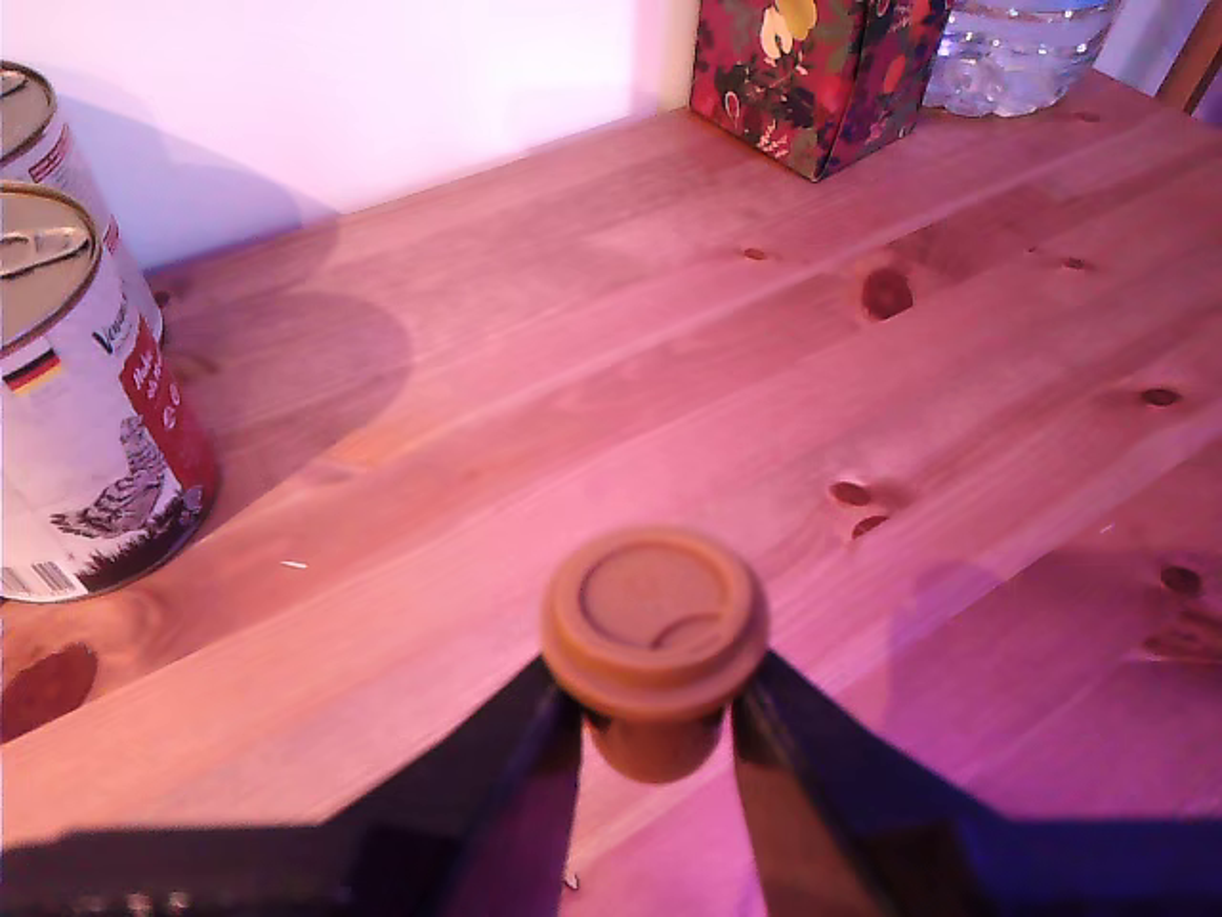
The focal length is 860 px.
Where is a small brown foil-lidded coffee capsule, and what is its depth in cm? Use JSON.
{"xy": [655, 616], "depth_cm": 10.2}
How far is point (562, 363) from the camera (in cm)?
41.5
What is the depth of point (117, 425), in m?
0.294
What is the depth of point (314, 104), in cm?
44.4
